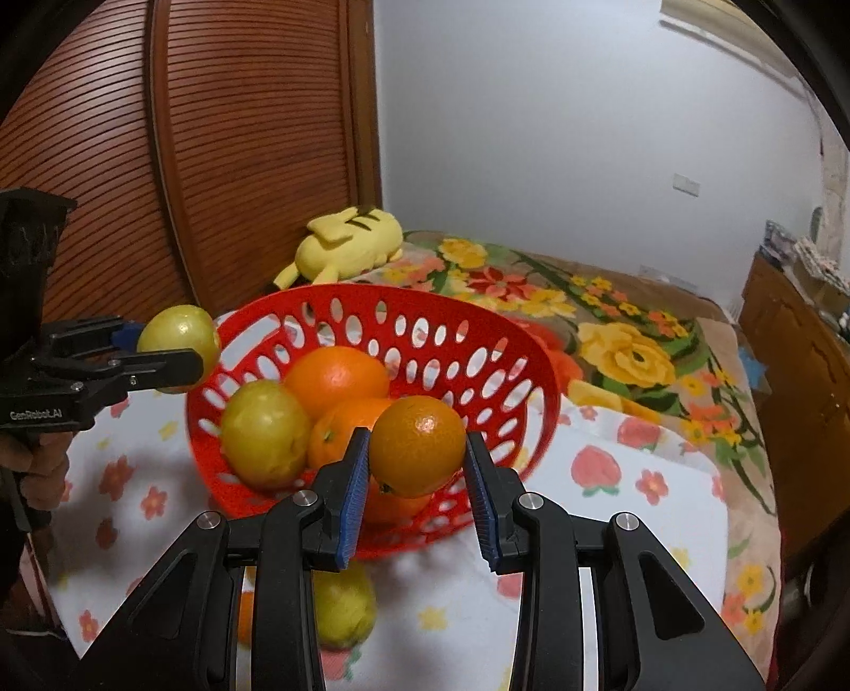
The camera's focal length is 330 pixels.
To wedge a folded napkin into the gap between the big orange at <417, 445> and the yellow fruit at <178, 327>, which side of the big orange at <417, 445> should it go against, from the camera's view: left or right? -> left
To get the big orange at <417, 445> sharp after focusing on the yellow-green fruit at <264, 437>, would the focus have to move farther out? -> no
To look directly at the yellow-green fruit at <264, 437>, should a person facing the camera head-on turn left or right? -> right
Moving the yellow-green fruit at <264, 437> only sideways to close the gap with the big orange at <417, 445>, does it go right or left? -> right
